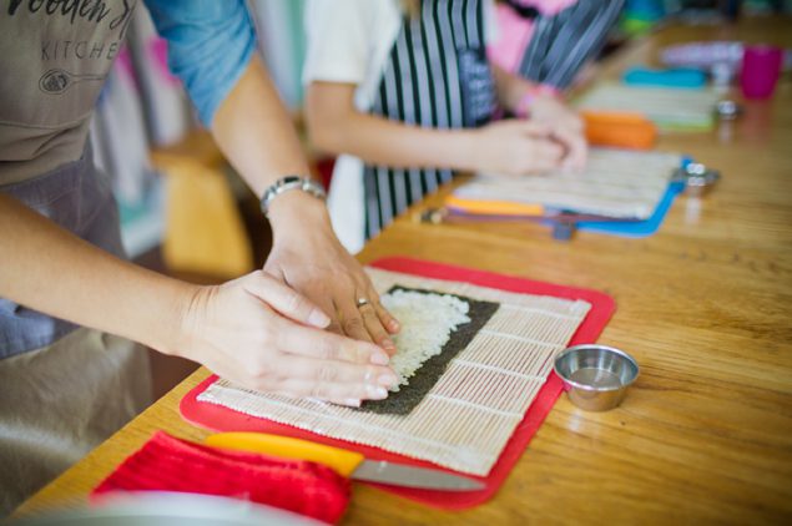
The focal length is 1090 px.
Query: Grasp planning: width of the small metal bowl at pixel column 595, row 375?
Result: 6.5 cm.
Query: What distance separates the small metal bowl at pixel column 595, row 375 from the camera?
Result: 88.2 cm.
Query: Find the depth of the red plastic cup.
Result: 165.9 cm.
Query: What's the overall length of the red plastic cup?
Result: 8.1 cm.
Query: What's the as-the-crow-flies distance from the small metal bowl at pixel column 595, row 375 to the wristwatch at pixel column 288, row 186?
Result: 35.4 cm.
